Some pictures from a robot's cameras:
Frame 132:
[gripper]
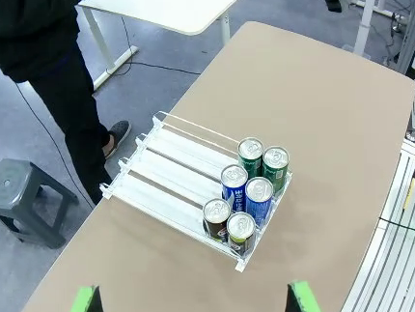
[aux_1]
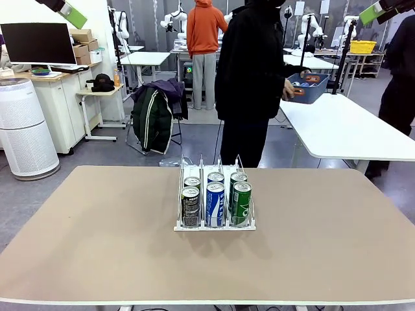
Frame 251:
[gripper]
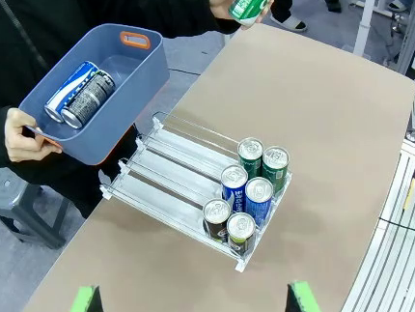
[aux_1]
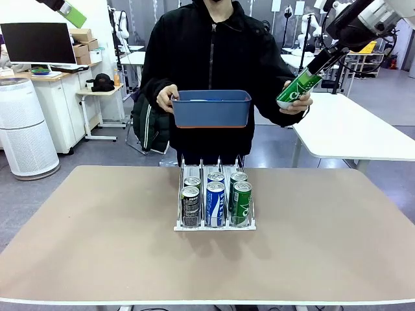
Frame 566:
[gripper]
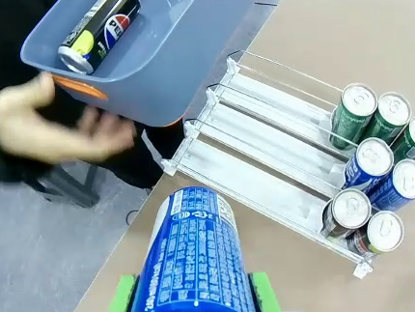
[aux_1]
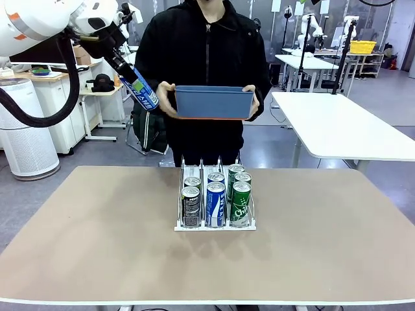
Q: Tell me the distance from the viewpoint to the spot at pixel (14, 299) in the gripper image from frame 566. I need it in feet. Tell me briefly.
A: Estimated at 4.8 feet.
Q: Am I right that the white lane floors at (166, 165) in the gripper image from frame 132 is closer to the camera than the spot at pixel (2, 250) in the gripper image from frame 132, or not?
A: Yes
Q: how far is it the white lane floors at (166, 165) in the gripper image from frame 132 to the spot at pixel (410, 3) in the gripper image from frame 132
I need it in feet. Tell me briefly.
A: Approximately 9.9 feet.
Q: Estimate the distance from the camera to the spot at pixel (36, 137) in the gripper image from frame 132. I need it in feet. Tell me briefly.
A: It's roughly 7.0 feet from the lens.
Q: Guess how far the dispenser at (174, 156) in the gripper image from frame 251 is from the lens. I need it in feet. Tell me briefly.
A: Around 2.8 feet.
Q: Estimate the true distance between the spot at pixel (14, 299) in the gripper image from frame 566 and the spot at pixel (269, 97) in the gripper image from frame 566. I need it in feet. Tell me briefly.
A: About 5.3 feet.
